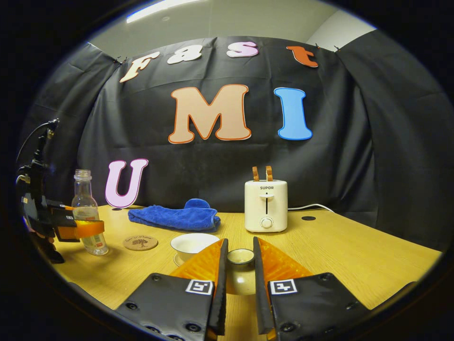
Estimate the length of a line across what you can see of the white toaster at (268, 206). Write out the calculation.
Real size ≈ 12.6 cm
Opposite edges: (244, 206), (287, 206)
Size in the image = 287 - 244 = 43 px
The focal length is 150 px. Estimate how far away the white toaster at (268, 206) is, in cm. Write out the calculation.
Distance = focal length * real size / size in the image = 150 * 12.6 / 43 = 44.0 cm
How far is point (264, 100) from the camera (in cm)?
62.1
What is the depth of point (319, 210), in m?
0.649
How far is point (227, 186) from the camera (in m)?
0.683
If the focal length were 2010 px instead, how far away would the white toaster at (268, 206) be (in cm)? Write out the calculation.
Distance = focal length * real size / size in the image = 2010 * 12.6 / 43 = 589.0 cm
